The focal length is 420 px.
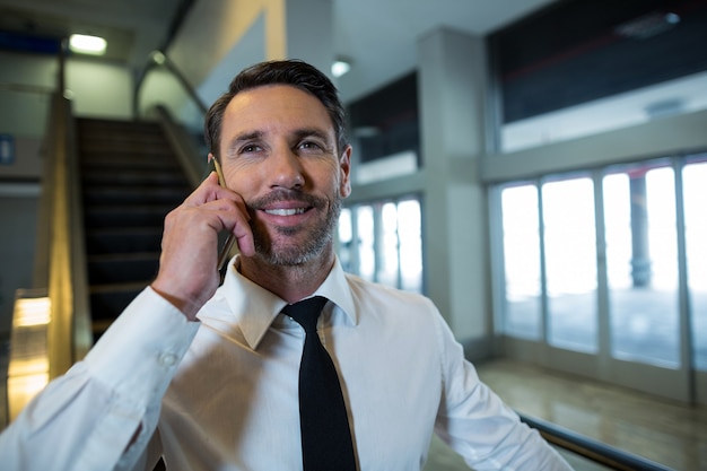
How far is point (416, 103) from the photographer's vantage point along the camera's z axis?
715 cm

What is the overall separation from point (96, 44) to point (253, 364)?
9827 mm

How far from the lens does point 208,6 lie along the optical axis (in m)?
5.77

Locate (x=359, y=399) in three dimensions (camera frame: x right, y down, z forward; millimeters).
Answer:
(14, 373, 965)

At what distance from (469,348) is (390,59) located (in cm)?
445

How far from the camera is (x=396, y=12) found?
17.0 ft

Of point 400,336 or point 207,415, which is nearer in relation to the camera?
point 207,415

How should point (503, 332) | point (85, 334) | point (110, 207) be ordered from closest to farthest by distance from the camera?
1. point (85, 334)
2. point (110, 207)
3. point (503, 332)

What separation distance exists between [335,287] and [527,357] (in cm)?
554

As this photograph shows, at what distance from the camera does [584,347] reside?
17.3 ft

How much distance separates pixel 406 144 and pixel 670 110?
382cm

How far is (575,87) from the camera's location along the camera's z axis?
5160 mm

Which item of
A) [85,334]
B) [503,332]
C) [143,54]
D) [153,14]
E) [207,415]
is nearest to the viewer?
[207,415]

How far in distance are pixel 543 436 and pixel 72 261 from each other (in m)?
2.51

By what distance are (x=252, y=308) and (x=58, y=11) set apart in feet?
28.6

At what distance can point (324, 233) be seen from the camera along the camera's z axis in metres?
0.98

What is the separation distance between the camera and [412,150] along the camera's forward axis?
23.6 feet

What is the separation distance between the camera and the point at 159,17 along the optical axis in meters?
7.52

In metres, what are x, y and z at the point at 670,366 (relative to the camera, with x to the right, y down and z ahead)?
(3.33, 1.38, 4.46)

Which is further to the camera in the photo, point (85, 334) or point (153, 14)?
point (153, 14)

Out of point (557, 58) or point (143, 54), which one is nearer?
point (557, 58)

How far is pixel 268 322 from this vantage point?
3.12 ft

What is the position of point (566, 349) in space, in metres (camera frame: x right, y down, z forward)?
(2.71, 1.45, 5.39)
